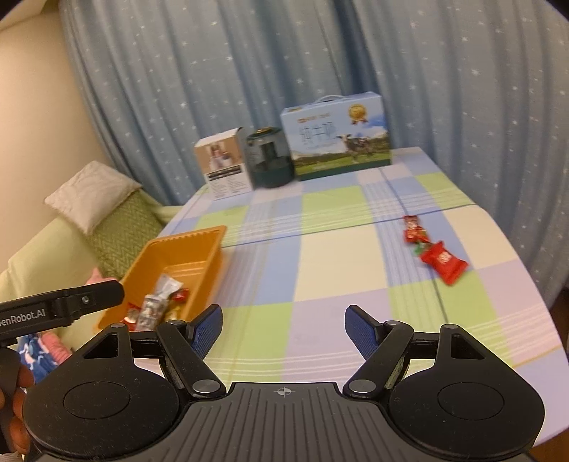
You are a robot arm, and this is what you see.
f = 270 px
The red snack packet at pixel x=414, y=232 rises 0.016m from the tabletop.
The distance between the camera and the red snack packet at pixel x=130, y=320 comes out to 0.419m.
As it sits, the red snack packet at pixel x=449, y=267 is 0.030m tall.
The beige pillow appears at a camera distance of 1.071m.
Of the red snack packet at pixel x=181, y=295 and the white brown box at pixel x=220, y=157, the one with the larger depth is the white brown box.
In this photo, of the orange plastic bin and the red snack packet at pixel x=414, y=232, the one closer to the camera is the red snack packet.
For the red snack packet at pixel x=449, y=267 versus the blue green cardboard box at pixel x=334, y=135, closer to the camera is the red snack packet.
